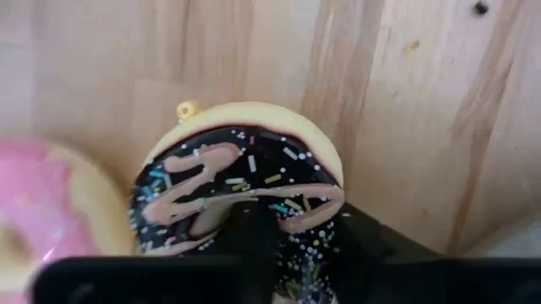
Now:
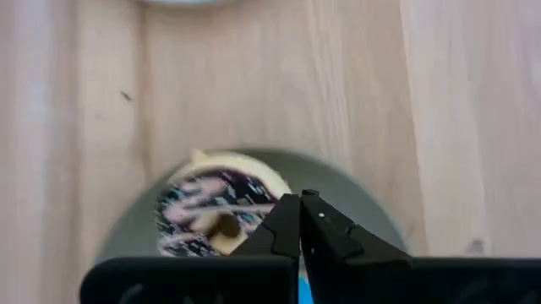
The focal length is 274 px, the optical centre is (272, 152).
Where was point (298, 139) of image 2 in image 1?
out of view
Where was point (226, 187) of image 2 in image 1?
moved
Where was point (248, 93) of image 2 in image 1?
out of view
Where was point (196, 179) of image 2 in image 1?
moved
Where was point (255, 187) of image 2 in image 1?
moved
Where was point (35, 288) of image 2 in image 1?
hidden
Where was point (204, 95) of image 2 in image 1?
out of view
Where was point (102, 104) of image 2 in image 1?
[431, 15]
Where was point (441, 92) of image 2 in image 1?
out of view
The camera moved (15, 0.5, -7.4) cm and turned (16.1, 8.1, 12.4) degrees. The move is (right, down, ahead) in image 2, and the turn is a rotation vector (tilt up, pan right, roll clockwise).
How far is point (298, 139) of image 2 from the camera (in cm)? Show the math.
In image 1: out of view, so can't triangulate
Depth ~ 19.0 cm
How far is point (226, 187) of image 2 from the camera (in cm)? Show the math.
In image 1: it moved, so can't triangulate
Depth ~ 13.8 cm
